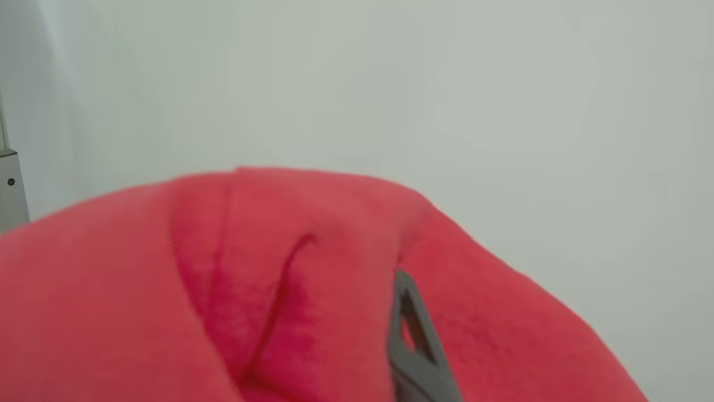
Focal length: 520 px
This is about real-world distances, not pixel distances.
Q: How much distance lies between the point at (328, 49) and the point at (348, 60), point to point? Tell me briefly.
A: 3.2 cm or so.
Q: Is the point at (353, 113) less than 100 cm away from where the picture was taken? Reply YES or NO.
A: YES
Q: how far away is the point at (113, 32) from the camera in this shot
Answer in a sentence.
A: It's 88.6 cm away.
